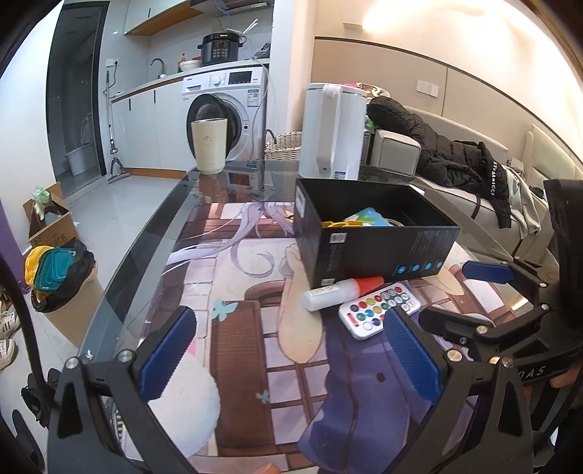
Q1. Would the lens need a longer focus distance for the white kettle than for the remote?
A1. yes

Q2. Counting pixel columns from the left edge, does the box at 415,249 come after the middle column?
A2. yes

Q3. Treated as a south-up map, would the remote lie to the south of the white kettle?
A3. no

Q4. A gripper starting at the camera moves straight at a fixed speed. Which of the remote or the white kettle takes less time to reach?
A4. the remote

